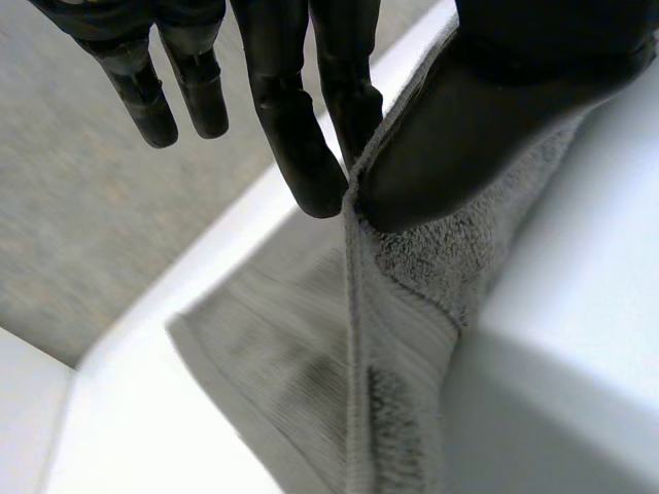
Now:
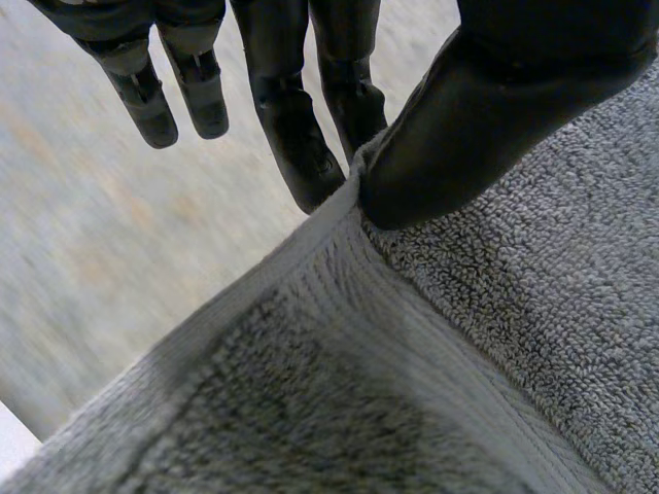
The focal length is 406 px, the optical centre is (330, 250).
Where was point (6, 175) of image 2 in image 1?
out of view
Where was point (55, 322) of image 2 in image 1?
out of view
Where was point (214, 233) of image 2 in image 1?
[20, 45]
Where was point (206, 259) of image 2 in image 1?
[18, 75]
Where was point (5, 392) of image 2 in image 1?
out of view
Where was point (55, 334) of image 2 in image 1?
out of view
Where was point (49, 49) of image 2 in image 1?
out of view
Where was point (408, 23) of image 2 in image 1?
out of view
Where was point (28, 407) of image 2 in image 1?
out of view
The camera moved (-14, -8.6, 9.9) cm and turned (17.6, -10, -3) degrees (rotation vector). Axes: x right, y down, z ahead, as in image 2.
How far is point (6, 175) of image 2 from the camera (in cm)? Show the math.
Same point in image 1: out of view, so can't triangulate
Estimated depth ≈ 50.7 cm
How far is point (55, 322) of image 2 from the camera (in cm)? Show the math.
Same point in image 1: out of view, so can't triangulate
Estimated depth ≈ 51.3 cm
